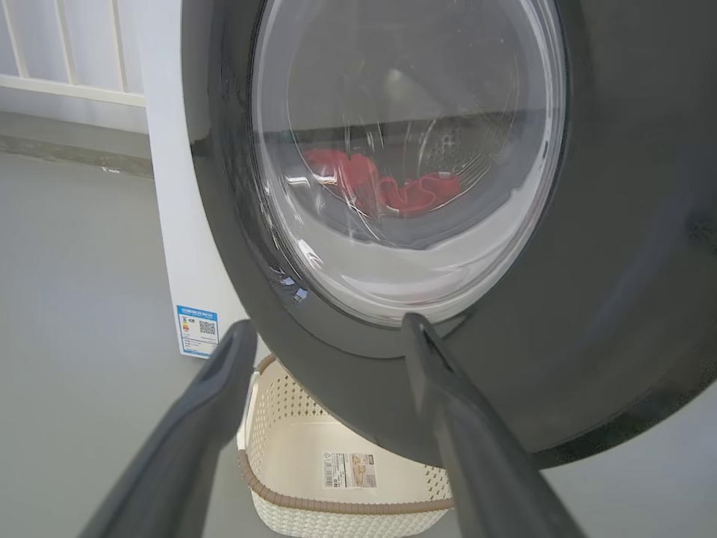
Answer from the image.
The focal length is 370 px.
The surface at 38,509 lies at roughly 15.2 in from the camera.
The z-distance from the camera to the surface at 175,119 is 14.8 in.
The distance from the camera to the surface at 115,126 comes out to 40.6 in.
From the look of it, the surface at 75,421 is 18.8 in from the camera.
